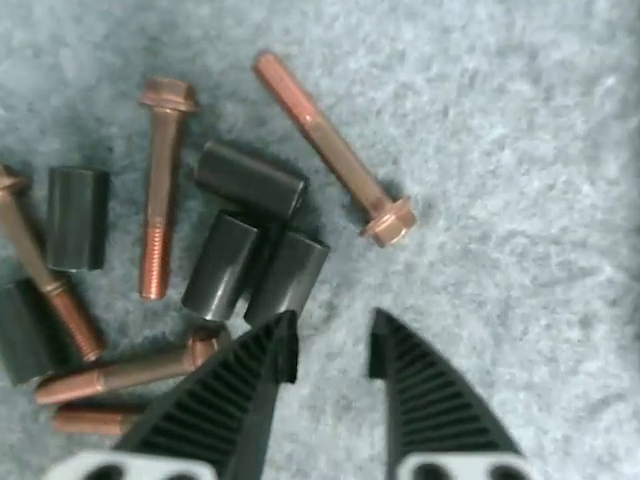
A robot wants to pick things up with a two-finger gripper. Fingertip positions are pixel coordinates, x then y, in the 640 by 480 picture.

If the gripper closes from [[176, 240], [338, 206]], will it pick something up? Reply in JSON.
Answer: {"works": true}

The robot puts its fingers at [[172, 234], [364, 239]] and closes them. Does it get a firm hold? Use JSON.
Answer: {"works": false, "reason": "blocked"}

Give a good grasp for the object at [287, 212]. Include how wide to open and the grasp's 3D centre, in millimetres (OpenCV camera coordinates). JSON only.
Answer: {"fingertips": [[232, 99], [285, 350]], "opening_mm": 87, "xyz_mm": [-25, -5, 153]}

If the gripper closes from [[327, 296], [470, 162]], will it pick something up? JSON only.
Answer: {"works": false, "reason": "blocked"}

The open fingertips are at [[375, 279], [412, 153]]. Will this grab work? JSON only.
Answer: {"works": true}

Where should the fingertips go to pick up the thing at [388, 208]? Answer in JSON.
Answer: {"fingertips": [[260, 36], [410, 250]]}

